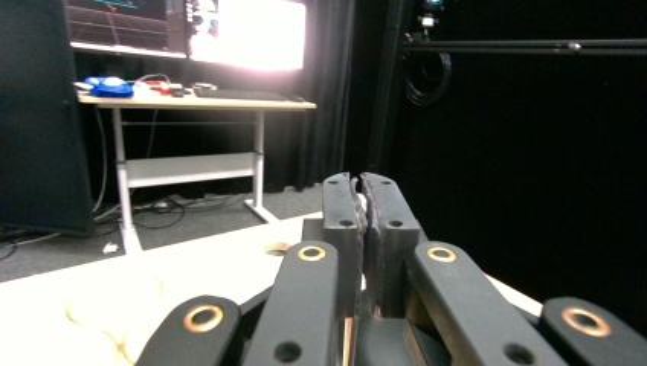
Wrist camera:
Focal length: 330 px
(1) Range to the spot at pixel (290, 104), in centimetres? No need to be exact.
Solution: 161 centimetres
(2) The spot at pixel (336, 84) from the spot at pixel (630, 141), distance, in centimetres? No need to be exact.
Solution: 185 centimetres
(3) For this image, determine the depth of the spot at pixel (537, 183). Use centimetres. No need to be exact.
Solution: 113 centimetres
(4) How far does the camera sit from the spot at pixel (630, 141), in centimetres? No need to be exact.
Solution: 93 centimetres
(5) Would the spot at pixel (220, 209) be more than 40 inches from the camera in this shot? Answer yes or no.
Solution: yes
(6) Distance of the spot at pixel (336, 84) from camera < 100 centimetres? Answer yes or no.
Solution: no
